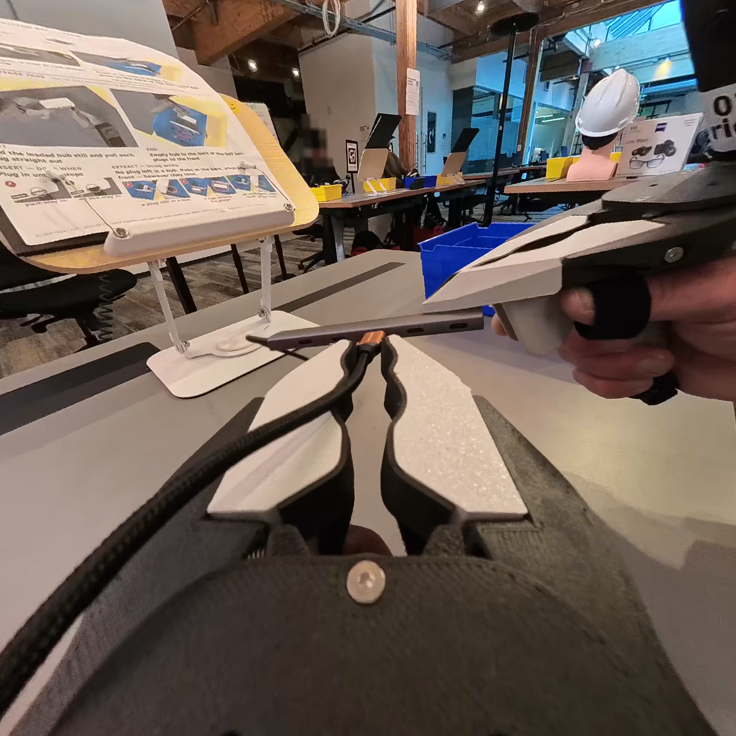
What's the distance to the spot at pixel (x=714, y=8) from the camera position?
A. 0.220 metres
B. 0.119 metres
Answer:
B
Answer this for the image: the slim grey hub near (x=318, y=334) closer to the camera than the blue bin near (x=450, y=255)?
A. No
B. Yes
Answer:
B
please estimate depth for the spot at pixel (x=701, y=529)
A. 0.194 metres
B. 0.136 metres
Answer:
A
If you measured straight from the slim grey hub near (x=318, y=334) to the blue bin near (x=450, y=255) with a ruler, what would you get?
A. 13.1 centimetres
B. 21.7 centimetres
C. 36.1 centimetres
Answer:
C
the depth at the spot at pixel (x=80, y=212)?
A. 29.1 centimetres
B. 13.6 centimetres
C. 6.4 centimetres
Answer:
A
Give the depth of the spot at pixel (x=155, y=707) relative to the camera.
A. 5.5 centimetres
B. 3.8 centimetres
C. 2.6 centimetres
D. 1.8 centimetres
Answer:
B
